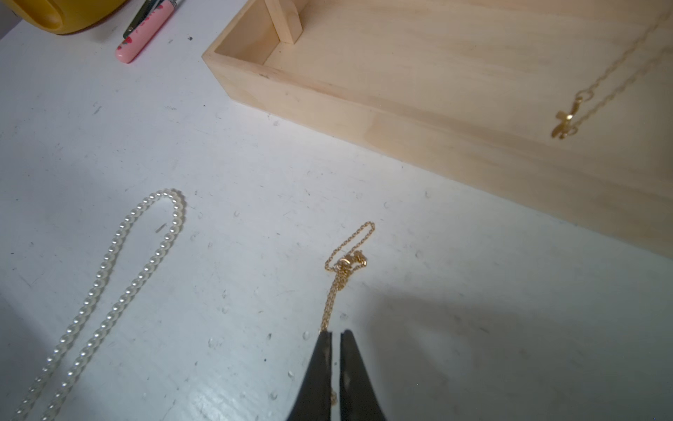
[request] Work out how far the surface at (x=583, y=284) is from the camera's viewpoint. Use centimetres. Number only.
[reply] 11.1
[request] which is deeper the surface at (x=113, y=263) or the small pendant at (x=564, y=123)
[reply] surface at (x=113, y=263)
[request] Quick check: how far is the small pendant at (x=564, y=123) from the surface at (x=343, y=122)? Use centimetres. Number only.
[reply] 13.0
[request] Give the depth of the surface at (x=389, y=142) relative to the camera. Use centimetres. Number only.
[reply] 14.0
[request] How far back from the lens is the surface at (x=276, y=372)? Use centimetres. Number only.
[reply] 12.0
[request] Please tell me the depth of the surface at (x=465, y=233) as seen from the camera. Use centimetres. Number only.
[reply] 12.8
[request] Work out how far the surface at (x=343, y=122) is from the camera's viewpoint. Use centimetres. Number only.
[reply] 14.6
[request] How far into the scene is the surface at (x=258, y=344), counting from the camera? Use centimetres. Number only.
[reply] 12.6
